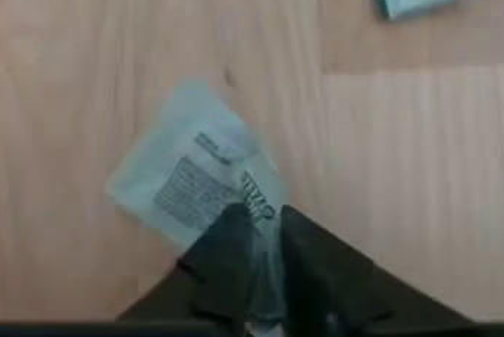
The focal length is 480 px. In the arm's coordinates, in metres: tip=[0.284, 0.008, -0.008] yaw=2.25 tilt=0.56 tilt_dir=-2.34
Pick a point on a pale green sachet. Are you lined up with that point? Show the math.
Pale green sachet: pixel (197, 175)
Going straight down, the gripper lands at: (257, 224)
Gap right in the image: about -0.013 m
Gap up in the image: about 0.012 m
Image right, in the arm's axes = (cos(yaw), sin(yaw)) = (cos(2.25), sin(2.25)) = (-0.628, 0.778)
Image up, in the arm's axes = (-sin(yaw), cos(yaw)) = (-0.778, -0.628)
Move = gap right * image right + gap up * image up = -0.013 * (-0.628, 0.778) + 0.012 * (-0.778, -0.628) = (-0.001, -0.018) m
Goal = tip + move = (0.284, 0.008) + (-0.001, -0.018) = (0.283, -0.010) m
Length of the move = sqrt((-0.001)^2 + (-0.018)^2) = 0.018 m
Lined up (within 0.02 m)? 0.018 < 0.02, so yes
